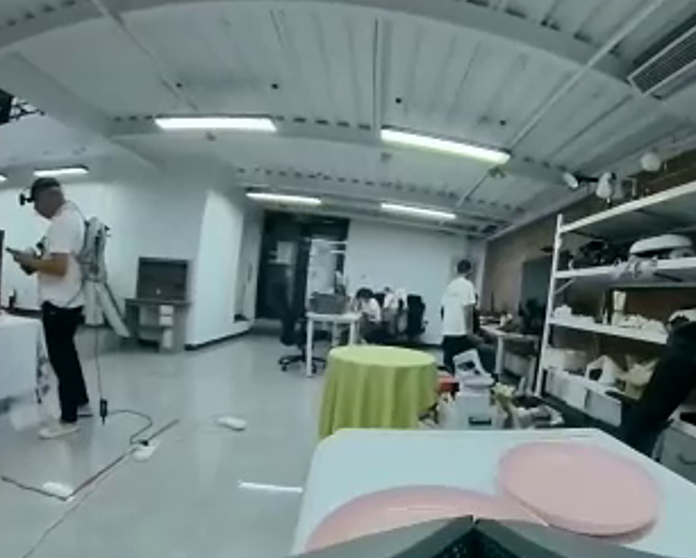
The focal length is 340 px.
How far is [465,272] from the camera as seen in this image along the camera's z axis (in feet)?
12.808

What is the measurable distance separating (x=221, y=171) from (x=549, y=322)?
5.277 metres

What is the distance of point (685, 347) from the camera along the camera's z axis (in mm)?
890

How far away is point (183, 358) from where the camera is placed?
15.481 feet

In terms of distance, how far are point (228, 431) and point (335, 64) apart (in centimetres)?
299.4

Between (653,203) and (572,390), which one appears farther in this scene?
(572,390)

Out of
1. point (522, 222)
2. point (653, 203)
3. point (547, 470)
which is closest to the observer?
point (547, 470)

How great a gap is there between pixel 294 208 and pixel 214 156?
158.7cm

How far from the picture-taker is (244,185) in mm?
6103

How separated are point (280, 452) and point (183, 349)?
3744 millimetres

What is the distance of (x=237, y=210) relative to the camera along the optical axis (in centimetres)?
650.3

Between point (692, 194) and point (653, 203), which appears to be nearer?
point (692, 194)

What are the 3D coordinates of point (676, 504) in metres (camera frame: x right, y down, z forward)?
(0.448, 0.322, 0.266)

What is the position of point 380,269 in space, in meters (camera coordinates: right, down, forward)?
(0.560, -0.165, 6.099)

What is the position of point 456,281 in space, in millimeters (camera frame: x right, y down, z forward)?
(1199, 5, 3779)

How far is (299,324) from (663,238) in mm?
4344

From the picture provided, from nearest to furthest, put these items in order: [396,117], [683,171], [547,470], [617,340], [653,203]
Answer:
[547,470] → [653,203] → [683,171] → [617,340] → [396,117]

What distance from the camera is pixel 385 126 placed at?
313.9 centimetres

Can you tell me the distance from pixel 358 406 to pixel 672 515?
1.471m

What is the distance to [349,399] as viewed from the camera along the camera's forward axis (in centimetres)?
167.0

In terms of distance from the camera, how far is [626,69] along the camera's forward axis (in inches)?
66.77

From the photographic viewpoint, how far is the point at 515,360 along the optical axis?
15.503 ft
